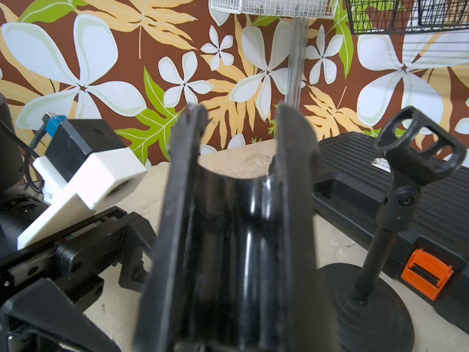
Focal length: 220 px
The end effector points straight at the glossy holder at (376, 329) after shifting 5.6 inches to the right and 5.5 inches down.
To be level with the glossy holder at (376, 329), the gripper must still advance 3.0 inches.
